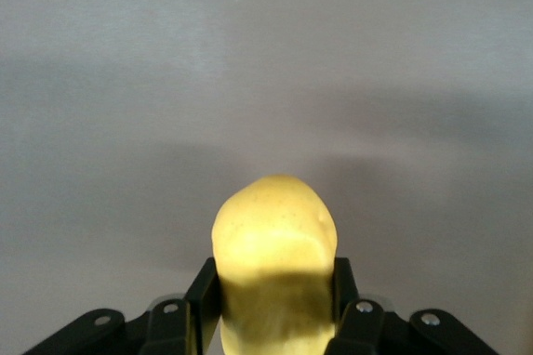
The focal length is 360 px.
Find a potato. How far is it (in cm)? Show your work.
Position in the image: (273, 229)
Opposite edges: (219, 275), (331, 275)
Size in pixels = 331 - 219 = 112 px
True size ~ 4.2 cm
Distance from the camera = focal length * true size / size in pixels = 360 * 4.2 / 112 = 13.5 cm
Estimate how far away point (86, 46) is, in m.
0.226
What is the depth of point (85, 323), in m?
0.105
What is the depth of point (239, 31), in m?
0.221
